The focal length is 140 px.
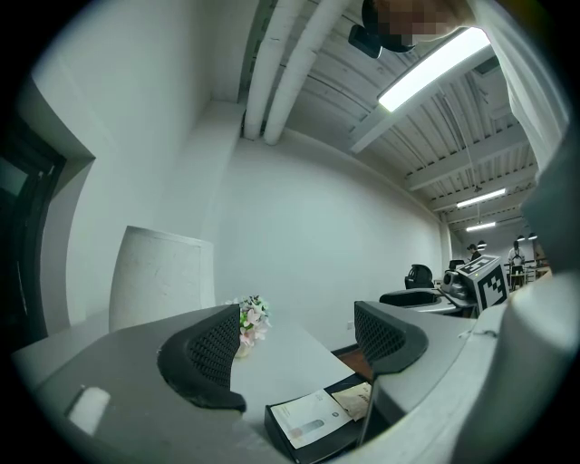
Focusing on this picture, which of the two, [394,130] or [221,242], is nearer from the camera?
[221,242]

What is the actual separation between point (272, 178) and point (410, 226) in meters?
2.52

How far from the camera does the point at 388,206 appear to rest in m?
1.83

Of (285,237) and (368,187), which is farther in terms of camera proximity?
(368,187)

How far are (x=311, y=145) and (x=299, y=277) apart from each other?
4.933 ft

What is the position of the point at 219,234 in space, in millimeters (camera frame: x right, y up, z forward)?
(-578, -11, 1031)

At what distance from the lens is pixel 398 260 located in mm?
1750

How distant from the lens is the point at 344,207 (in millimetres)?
1505

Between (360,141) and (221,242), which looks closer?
(221,242)

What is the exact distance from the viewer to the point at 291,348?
1.484 ft

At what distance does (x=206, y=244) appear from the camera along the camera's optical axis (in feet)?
0.46

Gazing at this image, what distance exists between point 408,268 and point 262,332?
252.8 centimetres

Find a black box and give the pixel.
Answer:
[324,445]

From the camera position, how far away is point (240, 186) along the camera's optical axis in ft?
3.77

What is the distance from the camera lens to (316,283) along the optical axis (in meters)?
1.25

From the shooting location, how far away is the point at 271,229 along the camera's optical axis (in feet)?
3.89

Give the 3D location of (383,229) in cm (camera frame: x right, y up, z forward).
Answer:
(129.7, 4.5, 170.4)

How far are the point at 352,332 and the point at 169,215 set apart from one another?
2.07 meters
